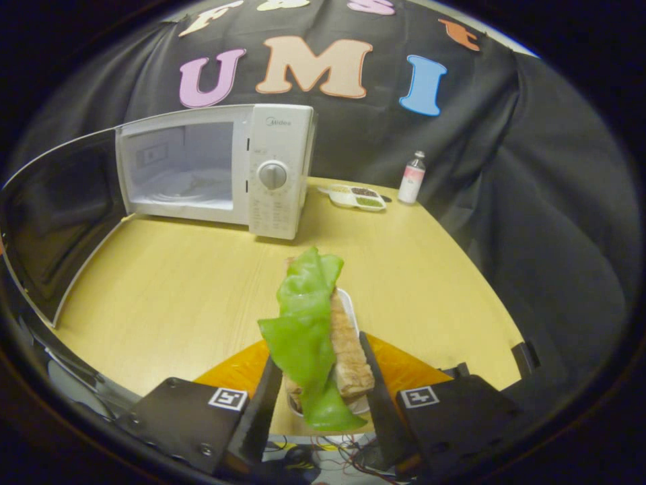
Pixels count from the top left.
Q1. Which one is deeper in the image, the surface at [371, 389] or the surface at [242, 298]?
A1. surface at [242, 298]

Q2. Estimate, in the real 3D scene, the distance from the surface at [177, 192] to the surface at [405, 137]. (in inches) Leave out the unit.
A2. 27.8

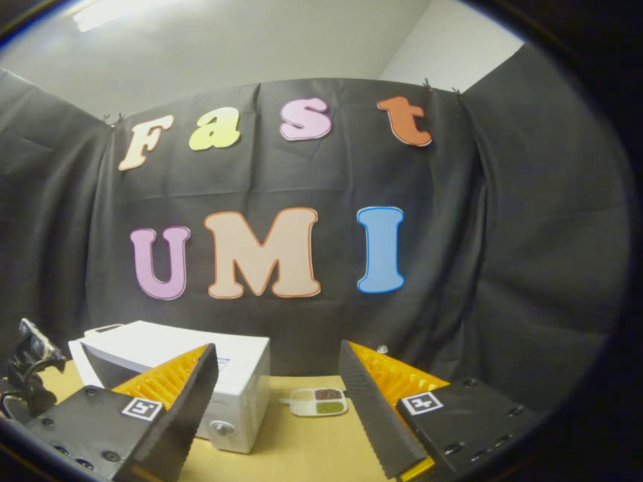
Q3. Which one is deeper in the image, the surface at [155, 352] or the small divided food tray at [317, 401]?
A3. small divided food tray at [317, 401]

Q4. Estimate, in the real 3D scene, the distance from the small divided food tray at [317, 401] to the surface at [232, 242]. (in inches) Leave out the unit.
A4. 24.1

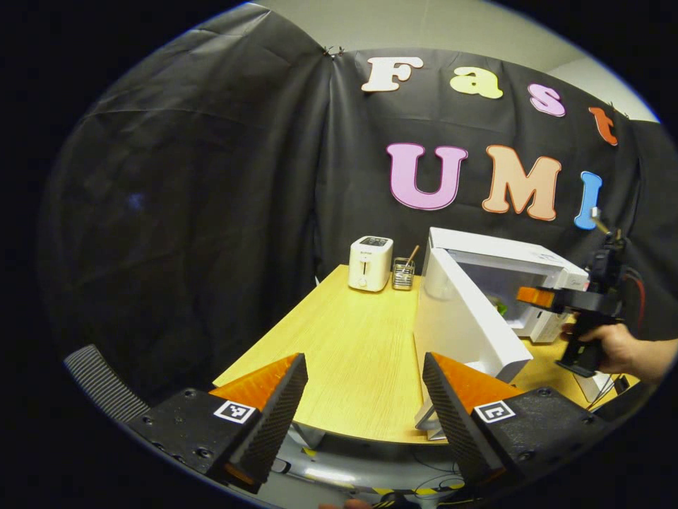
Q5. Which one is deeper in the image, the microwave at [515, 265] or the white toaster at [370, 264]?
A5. white toaster

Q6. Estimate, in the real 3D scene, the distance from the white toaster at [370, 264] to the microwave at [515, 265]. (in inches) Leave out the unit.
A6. 16.1

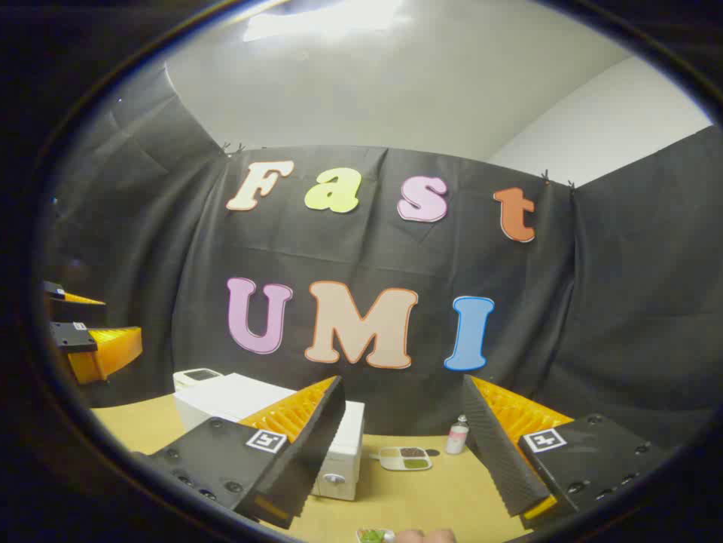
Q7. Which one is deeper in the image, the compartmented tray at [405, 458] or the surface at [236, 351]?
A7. surface at [236, 351]

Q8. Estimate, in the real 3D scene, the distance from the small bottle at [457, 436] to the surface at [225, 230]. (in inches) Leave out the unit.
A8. 47.4

